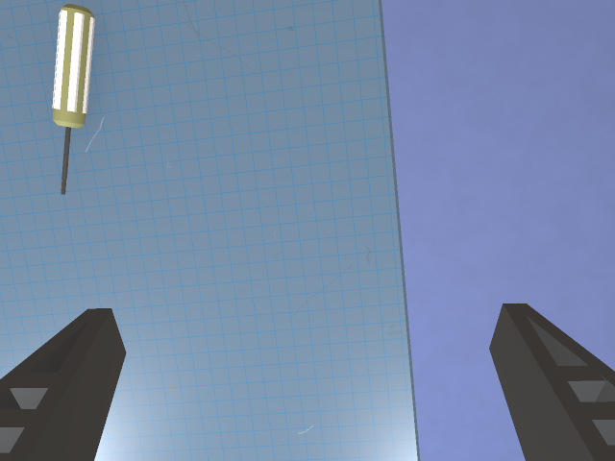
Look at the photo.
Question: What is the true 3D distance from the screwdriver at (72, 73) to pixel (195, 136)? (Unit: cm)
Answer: Looks like 8 cm.

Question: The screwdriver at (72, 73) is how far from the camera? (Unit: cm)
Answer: Looks like 31 cm.

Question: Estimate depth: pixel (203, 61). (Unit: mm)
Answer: Maybe 317 mm.

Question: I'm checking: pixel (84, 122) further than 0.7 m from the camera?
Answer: no

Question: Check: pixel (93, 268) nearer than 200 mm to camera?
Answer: no

